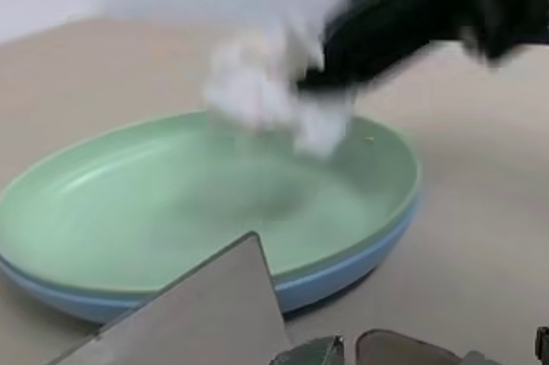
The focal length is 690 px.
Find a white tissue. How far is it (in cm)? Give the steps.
Pixel: (247, 89)
Endpoints: (215, 52), (351, 114)
Apparent span = √((351 − 215)² + (114 − 52)²) = 149 px
Physical span ≈ 6.4 cm
Depth = focal length × physical span / apparent span = 690 × 6.4 / 149 = 29.6 cm
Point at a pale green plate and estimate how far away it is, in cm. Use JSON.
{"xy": [127, 207], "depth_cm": 34.9}
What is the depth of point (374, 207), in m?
0.340
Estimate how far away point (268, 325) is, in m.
0.231
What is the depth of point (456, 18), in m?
0.268
